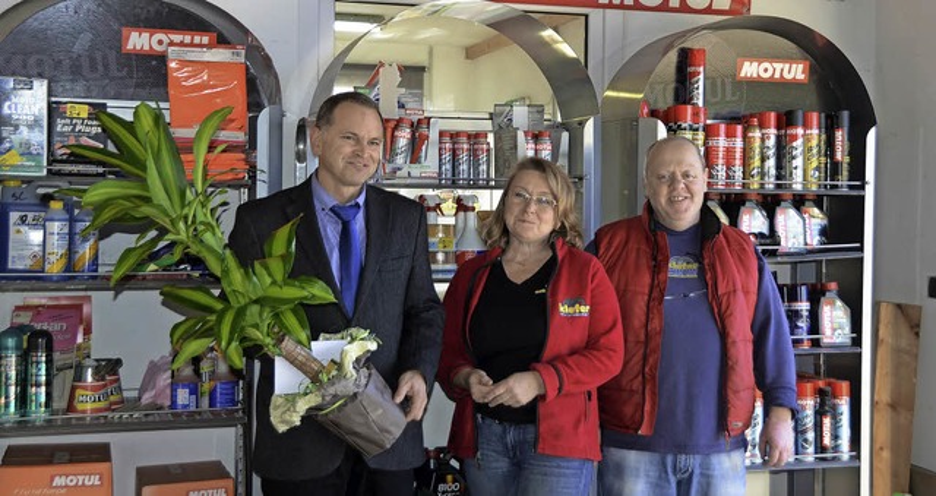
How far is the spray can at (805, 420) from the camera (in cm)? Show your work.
Edge pixels: (806, 379), (805, 461)
Real size ≈ 33.7 cm
Apparent size = √((806 − 805)² + (461 − 379)²) = 82 px
Focal length ≈ 1090 px
Depth = focal length × real size / apparent size = 1090 × 33.7 / 82 = 448.0 cm
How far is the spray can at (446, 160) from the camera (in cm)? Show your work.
Edge pixels: (446, 130), (445, 184)
Real size ≈ 20.8 cm
Apparent size = √((446 − 445)² + (184 − 130)²) = 54 px
Depth = focal length × real size / apparent size = 1090 × 20.8 / 54 = 419.9 cm
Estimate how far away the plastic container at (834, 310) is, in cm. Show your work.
Edge pixels: (832, 281), (835, 347)
Real size ≈ 27.3 cm
Apparent size = √((835 − 832)² + (347 − 281)²) = 66 px
Depth = focal length × real size / apparent size = 1090 × 27.3 / 66 = 450.9 cm
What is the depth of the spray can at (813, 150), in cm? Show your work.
Edge pixels: (812, 111), (812, 190)
Real size ≈ 32.9 cm
Apparent size = 190 − 111 = 79 px
Depth = focal length × real size / apparent size = 1090 × 32.9 / 79 = 453.9 cm
